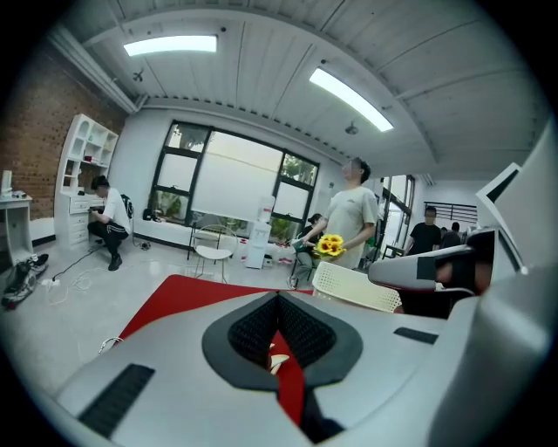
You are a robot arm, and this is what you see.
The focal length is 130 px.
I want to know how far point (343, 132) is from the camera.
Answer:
6.8 ft
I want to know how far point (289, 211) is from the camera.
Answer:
10.2 ft
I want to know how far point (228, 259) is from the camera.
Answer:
7.5 ft
